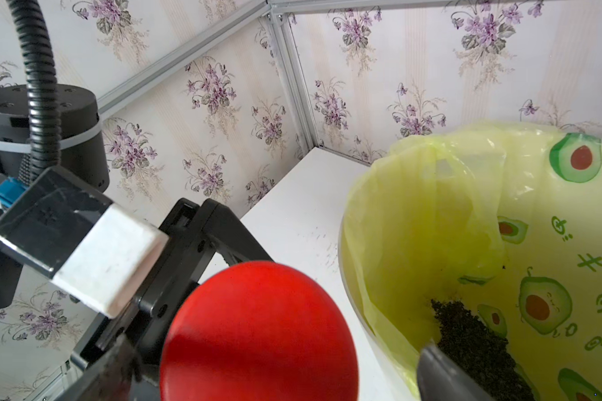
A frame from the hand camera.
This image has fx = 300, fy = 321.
### whats the distance gripper tips -> the red cap
Measure in m. Answer in JSON.
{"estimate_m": 0.009}

